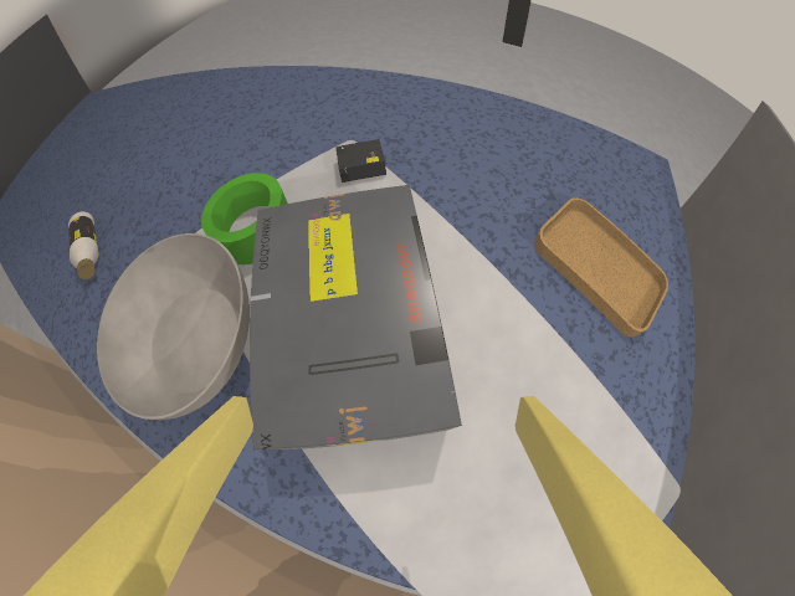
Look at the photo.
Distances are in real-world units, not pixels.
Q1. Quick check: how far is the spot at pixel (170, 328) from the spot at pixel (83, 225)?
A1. about 29.2 centimeters

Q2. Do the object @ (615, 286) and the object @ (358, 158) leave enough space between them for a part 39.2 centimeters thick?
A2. no

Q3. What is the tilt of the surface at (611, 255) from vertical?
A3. about 90 deg

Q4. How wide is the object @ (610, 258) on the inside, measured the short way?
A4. about 10.2 centimeters

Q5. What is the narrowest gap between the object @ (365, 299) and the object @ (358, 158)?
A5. about 10.1 centimeters

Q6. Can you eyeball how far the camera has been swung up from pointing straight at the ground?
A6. about 25 deg

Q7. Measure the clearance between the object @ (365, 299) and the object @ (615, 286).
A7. about 14.4 centimeters

